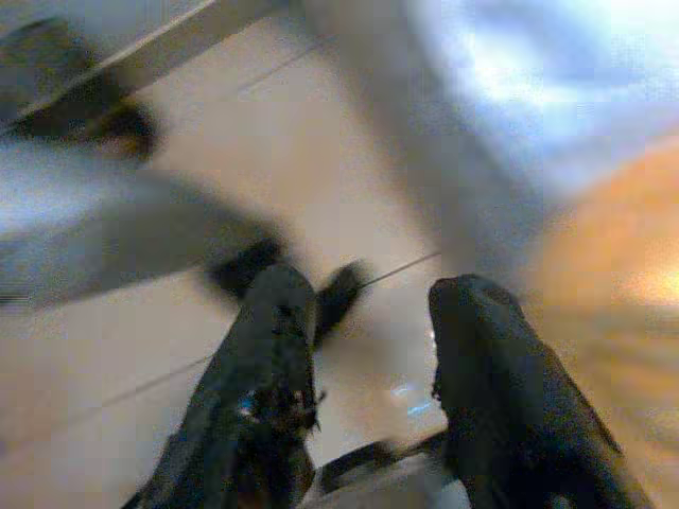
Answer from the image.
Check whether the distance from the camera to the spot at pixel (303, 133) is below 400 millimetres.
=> No.
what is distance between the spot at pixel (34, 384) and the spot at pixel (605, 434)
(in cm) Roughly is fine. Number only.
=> 113
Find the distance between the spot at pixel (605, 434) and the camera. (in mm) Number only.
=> 63
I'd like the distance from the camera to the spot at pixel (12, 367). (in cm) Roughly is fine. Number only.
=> 94
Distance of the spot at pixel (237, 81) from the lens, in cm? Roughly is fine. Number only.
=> 92
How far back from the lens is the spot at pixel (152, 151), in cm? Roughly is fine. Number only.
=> 95
